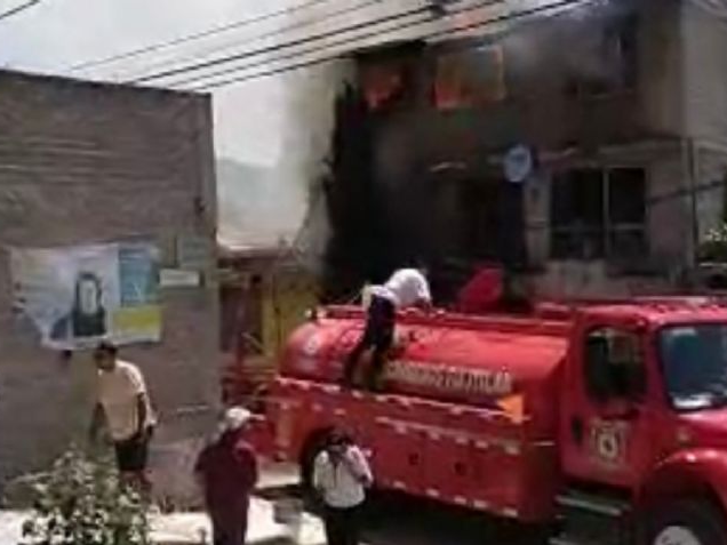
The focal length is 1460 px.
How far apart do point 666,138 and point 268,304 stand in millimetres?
8641

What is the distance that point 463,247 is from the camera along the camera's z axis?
33.0 m

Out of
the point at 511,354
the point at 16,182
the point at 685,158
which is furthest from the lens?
the point at 685,158

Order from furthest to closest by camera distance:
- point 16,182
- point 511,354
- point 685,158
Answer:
point 685,158
point 16,182
point 511,354

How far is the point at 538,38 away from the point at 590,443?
20.3 metres

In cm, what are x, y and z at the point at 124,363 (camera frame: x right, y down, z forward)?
(-237, 90, 1446)

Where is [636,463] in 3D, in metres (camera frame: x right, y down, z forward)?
(2.14, 1.50, 11.38)

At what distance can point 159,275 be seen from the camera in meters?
17.4

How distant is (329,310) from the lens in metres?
16.1

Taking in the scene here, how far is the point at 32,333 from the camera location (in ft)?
52.8

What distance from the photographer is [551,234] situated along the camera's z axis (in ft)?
102

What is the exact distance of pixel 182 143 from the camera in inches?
699

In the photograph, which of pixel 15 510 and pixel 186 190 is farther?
pixel 186 190

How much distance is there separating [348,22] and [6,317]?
2325 cm

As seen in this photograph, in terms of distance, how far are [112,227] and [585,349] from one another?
22.7 feet

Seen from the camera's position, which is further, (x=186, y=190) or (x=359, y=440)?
(x=186, y=190)

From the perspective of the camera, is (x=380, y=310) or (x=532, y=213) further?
(x=532, y=213)

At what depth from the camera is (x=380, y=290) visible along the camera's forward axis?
1458cm

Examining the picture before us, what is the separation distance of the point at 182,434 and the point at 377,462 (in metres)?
4.37

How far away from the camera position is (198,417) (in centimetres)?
1808

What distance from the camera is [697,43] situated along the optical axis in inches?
1159

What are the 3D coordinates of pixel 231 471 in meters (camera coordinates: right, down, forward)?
(-0.97, 1.47, 10.77)

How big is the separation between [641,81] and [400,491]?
16.9 m
